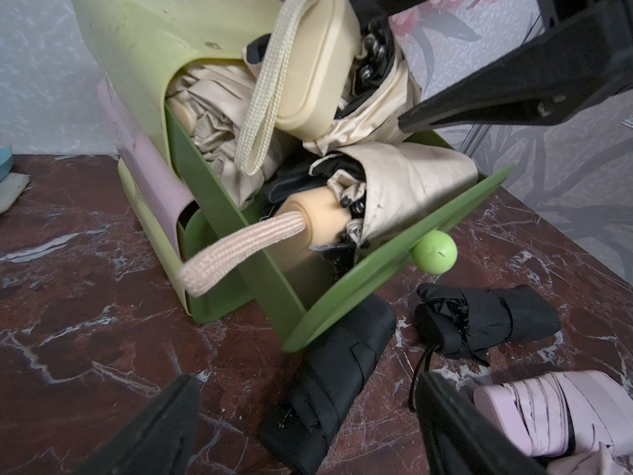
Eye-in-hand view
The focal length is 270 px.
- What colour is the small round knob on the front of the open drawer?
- The knob is bright green.
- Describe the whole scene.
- A plastic drawer unit in green, yellow and pink is tilted over a dark reddish-brown marbled surface, with its open drawer holding folded beige umbrellas. Two black folded umbrellas and some pale pink ones lie on the surface nearby. Black gripper parts show at the edges, and a pale wall with a floral pattern is behind.
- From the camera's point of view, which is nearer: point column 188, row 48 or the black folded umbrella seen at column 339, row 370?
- point column 188, row 48
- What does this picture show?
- It shows a tilted plastic drawer unit with folded umbrellas in its open drawer and more umbrellas lying on a marbled surface beside it.
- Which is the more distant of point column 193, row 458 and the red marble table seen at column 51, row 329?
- the red marble table seen at column 51, row 329
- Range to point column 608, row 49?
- 88 mm
